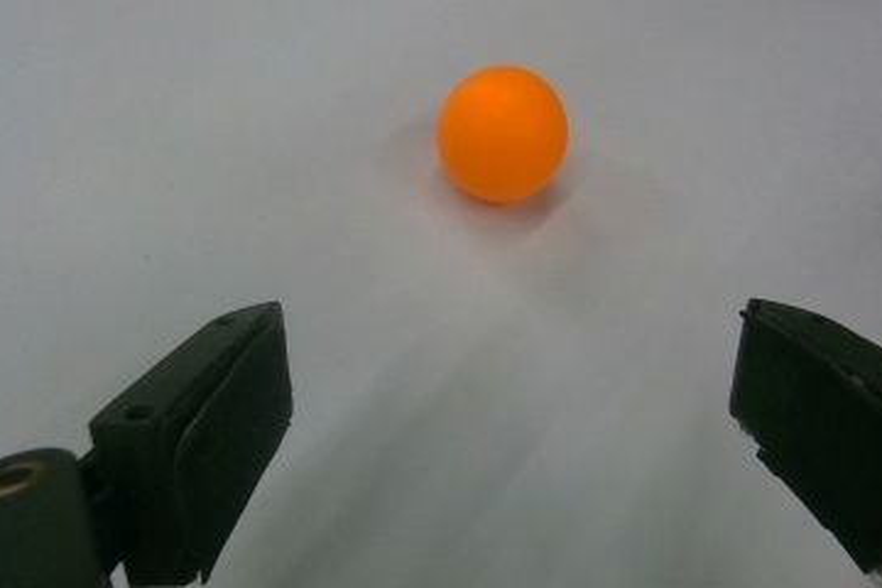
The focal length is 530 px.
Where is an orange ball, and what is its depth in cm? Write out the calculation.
Location: (503, 116)
Edges: (502, 67), (502, 202)
Span in pixels = 202 - 67 = 135 px
True span ≈ 3.8 cm
Distance = focal length × true span / span in pixels = 530 × 3.8 / 135 = 14.9 cm
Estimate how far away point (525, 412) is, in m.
0.139
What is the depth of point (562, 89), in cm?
20.9
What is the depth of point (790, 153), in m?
0.208
